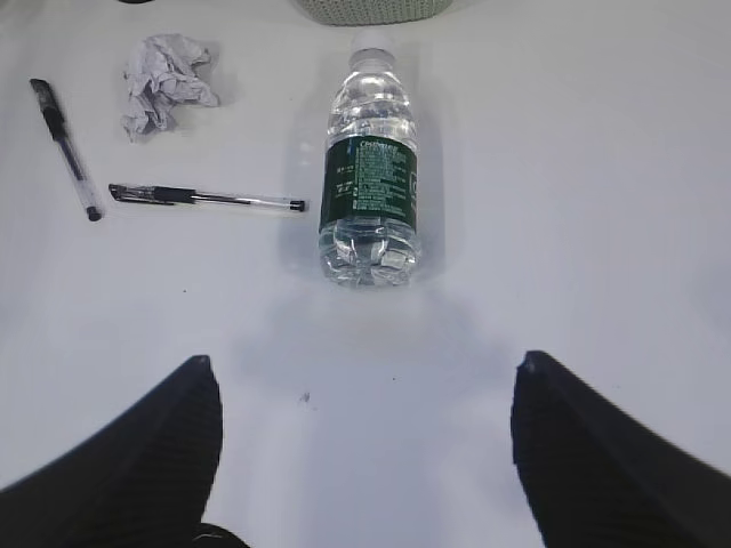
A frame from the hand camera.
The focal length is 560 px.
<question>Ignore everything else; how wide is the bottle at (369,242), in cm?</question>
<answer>~6 centimeters</answer>
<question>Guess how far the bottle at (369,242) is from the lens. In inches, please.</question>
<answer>~13 inches</answer>
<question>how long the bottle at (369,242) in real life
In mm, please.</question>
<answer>~176 millimeters</answer>
